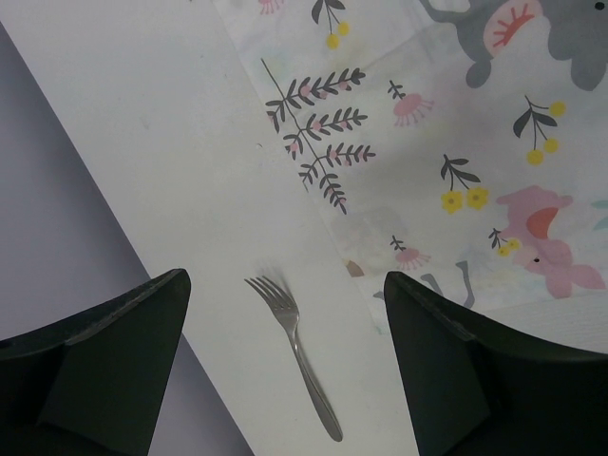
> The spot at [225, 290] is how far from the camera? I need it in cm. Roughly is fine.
35 centimeters
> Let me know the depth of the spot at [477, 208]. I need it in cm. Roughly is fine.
23 centimeters
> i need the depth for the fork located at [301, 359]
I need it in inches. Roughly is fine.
13 inches
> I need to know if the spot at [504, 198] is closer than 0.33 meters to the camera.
yes
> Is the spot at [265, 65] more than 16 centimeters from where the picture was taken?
yes
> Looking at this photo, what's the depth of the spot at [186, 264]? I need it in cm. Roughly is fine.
36 centimeters
